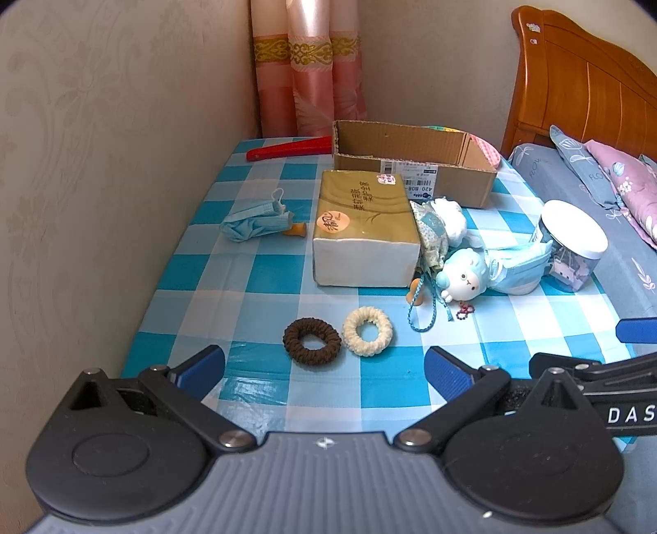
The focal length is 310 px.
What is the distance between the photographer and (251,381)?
234mm

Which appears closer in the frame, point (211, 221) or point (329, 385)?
point (329, 385)

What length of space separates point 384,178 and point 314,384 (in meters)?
0.236

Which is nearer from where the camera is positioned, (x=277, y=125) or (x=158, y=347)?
(x=158, y=347)

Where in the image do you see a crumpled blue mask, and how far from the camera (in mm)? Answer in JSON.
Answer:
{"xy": [254, 219], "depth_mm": 332}

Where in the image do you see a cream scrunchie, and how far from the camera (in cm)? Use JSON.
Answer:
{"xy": [367, 330], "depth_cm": 26.8}

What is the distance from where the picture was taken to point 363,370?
0.791 ft

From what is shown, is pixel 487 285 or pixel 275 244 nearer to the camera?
pixel 487 285

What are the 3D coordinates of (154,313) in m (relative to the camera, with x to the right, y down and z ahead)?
(-0.177, 0.038, 0.283)

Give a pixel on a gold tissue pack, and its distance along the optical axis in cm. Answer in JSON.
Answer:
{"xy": [365, 229], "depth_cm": 26.8}

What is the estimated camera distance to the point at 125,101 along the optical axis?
8.27 inches

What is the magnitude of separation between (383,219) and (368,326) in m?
0.100

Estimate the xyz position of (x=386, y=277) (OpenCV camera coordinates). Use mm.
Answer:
(59, 1, 290)

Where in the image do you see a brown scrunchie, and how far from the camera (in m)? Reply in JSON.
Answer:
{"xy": [311, 347], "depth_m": 0.256}

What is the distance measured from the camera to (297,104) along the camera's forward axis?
0.612 m

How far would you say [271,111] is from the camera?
66.0 centimetres

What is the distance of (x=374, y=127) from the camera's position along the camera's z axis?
0.451 meters

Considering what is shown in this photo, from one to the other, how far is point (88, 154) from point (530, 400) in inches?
11.96

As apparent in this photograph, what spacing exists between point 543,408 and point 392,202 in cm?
26.5

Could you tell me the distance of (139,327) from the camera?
272 millimetres

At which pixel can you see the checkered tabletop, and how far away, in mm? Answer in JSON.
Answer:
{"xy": [263, 270], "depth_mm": 322}

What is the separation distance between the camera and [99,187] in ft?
0.662
